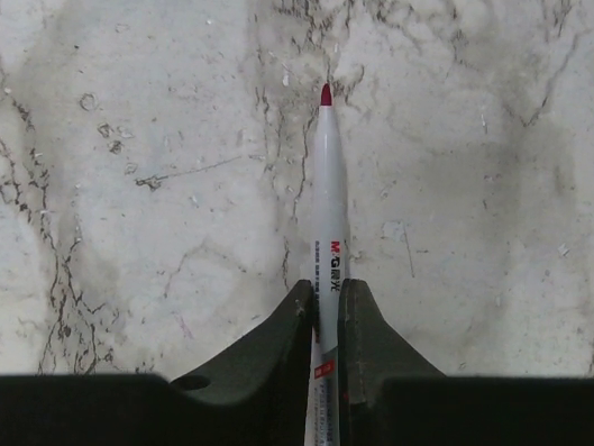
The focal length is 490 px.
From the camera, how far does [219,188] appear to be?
170mm

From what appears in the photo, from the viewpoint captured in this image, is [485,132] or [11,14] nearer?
[485,132]

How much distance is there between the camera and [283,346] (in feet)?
0.305

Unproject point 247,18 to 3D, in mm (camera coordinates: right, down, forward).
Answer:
(-17, -71, 174)

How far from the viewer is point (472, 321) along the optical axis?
157 millimetres

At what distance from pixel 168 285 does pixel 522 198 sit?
0.123 metres

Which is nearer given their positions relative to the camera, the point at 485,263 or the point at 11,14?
the point at 485,263

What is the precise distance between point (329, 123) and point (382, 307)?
6.4cm

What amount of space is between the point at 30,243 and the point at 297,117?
100mm

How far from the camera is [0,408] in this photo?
0.114ft

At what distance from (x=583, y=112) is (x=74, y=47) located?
17.8 cm

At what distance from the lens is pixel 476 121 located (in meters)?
0.162

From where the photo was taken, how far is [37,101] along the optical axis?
17.9cm

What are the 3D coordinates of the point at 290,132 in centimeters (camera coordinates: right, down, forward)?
(-0.2, -3.1, 16.9)

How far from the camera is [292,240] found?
0.543 ft

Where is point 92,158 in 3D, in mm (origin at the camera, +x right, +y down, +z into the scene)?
(-69, -22, 175)

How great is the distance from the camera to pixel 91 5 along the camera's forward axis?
18.0 cm

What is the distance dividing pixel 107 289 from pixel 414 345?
0.344ft

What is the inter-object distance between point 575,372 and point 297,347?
10.9cm

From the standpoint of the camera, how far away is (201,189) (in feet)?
0.558
